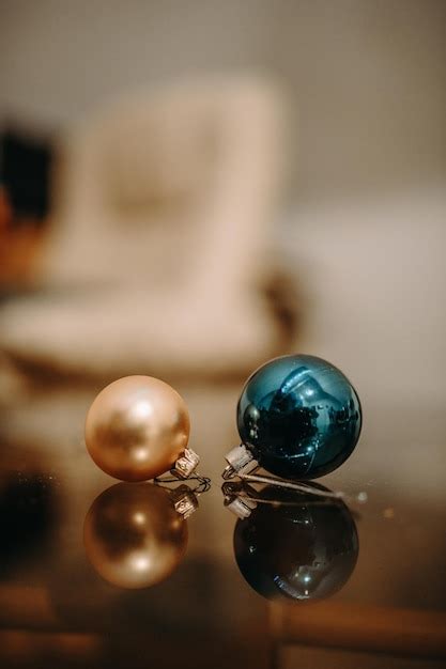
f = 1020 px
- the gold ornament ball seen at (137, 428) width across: 3 centimetres
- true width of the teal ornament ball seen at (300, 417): 4 centimetres
